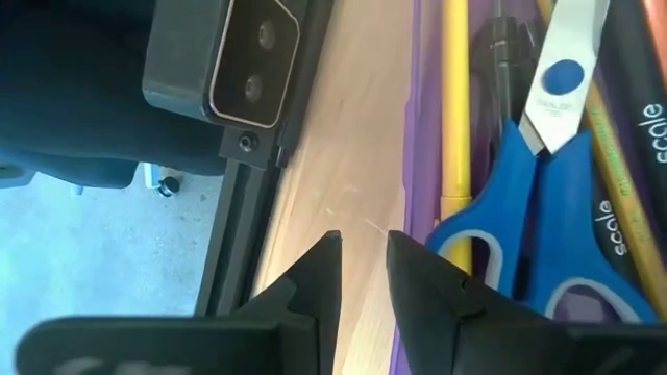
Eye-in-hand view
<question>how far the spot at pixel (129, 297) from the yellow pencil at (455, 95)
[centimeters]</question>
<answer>~124.5 cm</answer>
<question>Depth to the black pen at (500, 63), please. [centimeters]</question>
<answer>~10.2 cm</answer>
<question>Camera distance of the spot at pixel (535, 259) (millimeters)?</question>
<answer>~95 mm</answer>
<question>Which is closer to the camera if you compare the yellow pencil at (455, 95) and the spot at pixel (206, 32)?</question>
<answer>the spot at pixel (206, 32)</answer>
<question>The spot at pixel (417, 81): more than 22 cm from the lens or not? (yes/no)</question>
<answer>no</answer>
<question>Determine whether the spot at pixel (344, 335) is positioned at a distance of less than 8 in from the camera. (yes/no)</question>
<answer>yes</answer>
